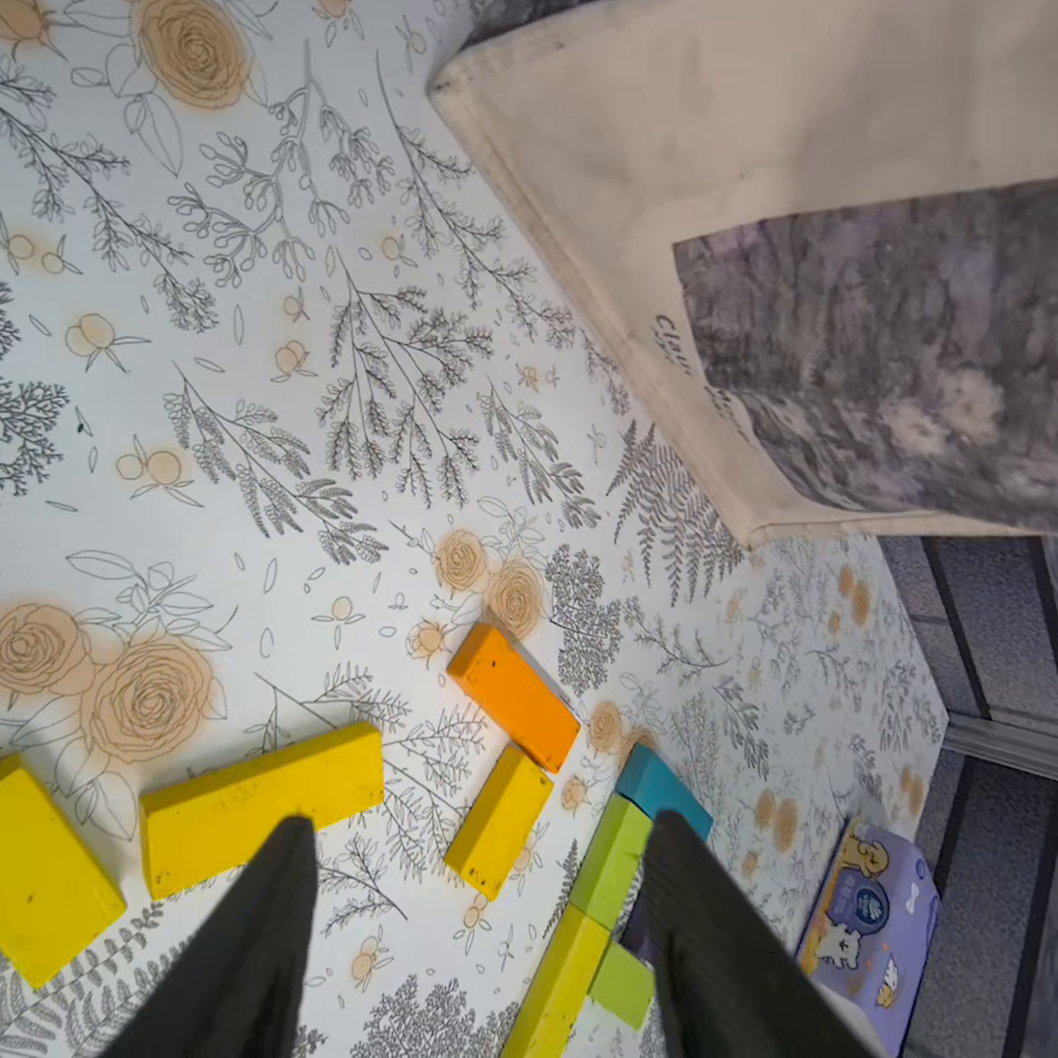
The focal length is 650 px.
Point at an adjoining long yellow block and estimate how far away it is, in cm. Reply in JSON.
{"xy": [207, 819], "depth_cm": 23.1}
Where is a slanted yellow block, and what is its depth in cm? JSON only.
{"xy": [1, 847], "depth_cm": 19.4}
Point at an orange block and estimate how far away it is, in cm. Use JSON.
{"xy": [490, 669], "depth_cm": 31.2}
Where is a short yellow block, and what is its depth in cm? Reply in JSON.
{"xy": [573, 955], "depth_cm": 35.2}
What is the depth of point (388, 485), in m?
0.291
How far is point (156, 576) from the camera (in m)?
0.232
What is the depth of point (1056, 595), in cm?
61.0
